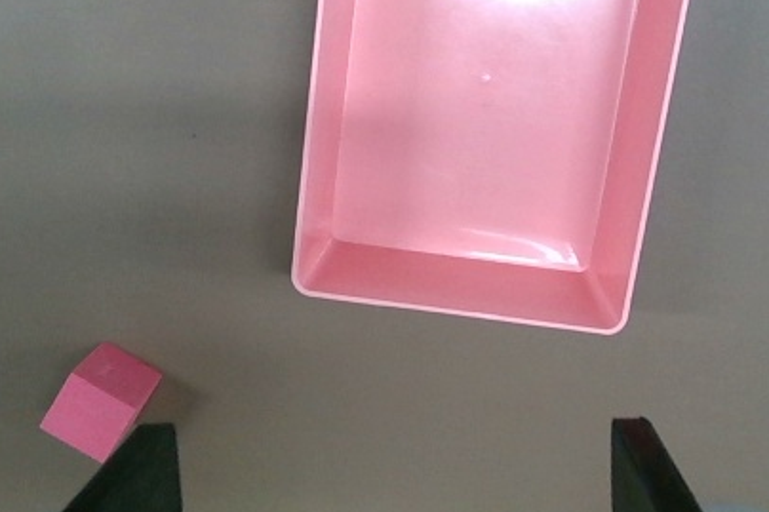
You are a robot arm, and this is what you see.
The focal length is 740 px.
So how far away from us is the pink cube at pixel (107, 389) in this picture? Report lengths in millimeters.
~599 mm

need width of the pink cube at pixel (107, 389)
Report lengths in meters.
~0.063 m

